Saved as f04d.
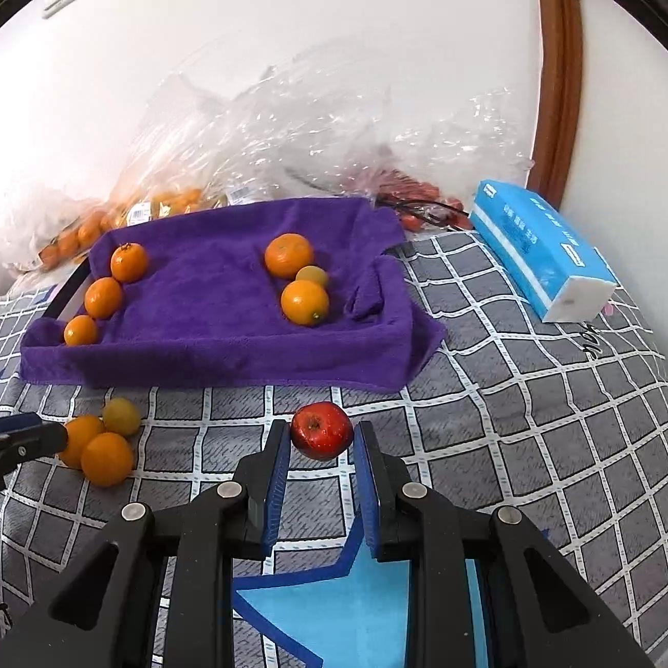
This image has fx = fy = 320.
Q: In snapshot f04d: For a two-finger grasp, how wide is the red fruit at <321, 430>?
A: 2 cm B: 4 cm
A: A
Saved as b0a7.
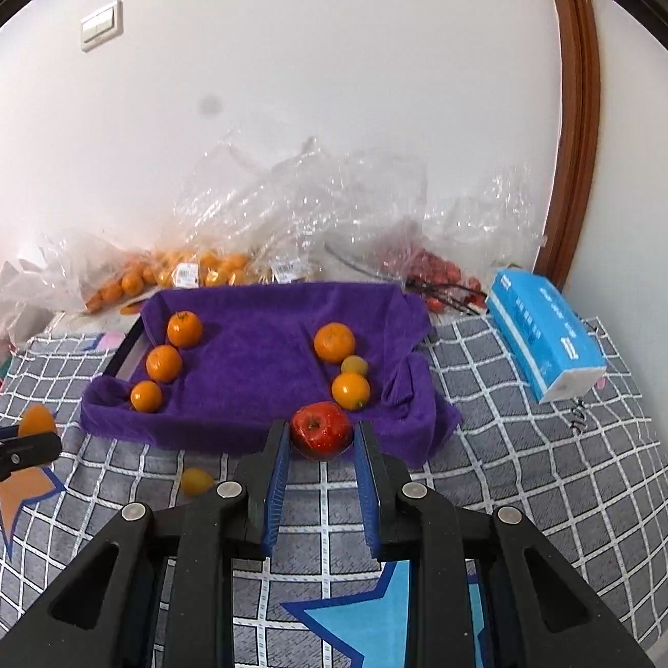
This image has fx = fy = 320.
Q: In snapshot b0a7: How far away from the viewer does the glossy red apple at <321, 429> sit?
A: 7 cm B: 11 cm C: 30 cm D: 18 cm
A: B
